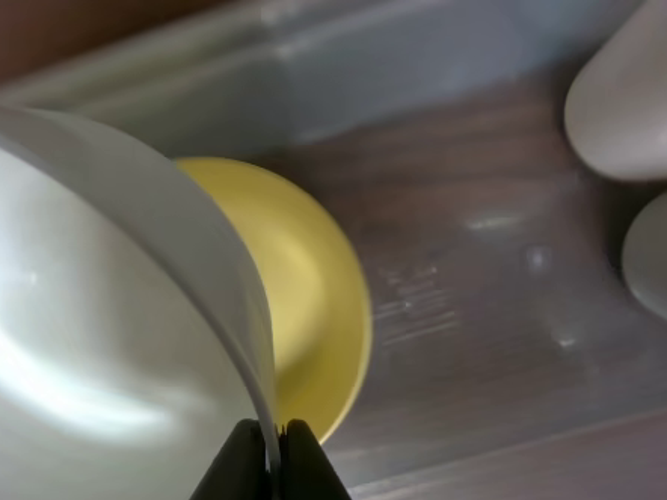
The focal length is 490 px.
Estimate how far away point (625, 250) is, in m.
0.211
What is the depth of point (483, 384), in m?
0.217
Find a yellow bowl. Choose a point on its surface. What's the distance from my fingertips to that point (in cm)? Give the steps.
Where the fingertips would meet: at (260, 446), depth ~ 9.5 cm
Yellow bowl: at (293, 236), depth ~ 21.0 cm
Forward = object depth - fingertip depth = 21.0 - 9.5 = 11.5 cm
Right of the fingertips ~ 1.3 cm
Down from the fingertips ~ -4.9 cm
Distance = sqrt(forward**2 + right**2 + down**2) = sqrt(11.5**2 + 1.3**2 + (-4.9)**2) = 12.6 cm
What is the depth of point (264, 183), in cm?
20.1
